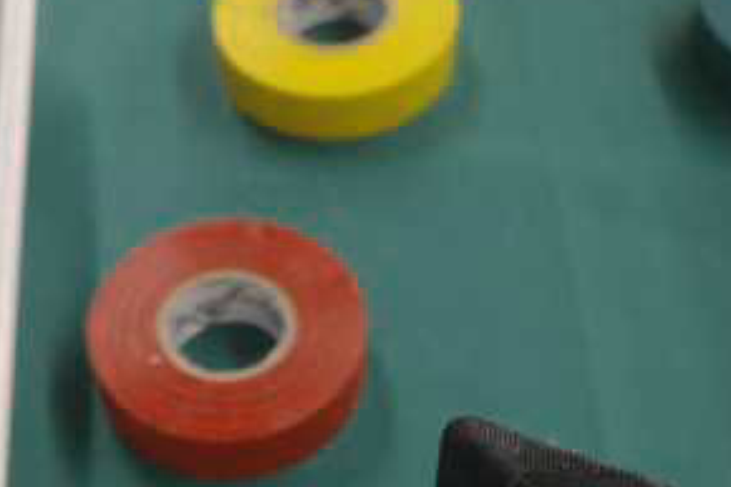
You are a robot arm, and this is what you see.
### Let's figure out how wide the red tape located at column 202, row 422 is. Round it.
Roughly 3 inches.

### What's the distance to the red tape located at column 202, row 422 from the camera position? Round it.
Around 16 inches.

